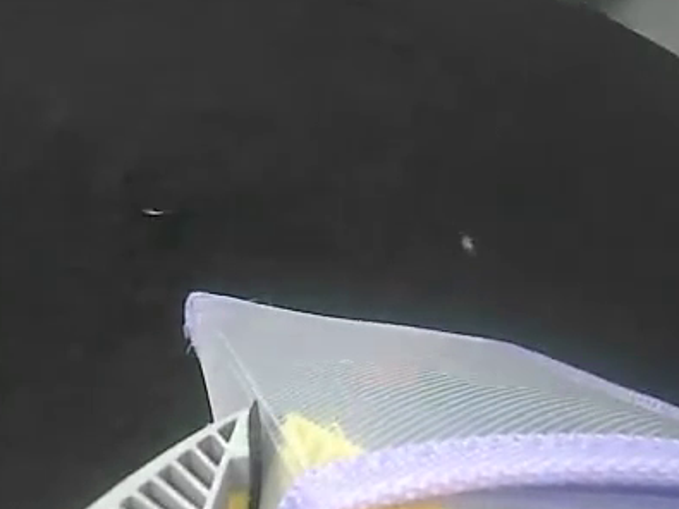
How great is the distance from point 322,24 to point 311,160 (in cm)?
8.8

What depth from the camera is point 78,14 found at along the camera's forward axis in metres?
0.391

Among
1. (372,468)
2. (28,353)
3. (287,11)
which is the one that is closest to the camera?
(372,468)

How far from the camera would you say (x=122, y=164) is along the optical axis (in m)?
0.349

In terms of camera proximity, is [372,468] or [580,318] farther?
[580,318]

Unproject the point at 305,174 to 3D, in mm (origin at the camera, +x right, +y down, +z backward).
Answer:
(-16, -36, -357)

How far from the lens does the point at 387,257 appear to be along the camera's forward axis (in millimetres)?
340

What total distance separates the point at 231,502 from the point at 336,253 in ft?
0.750

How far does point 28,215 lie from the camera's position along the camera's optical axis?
1.079 feet

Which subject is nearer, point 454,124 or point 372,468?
point 372,468

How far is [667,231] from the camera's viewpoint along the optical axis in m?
0.371

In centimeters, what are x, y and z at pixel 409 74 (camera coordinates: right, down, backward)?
(3.5, -9.0, -39.8)

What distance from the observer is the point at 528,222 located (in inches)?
14.22

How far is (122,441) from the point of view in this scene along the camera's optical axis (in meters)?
0.285

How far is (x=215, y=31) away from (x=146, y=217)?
11.5 cm

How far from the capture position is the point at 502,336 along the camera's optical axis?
331 millimetres

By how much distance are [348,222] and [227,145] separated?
0.220 ft

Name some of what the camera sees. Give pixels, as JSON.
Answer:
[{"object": "pouch", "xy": [532, 427]}]
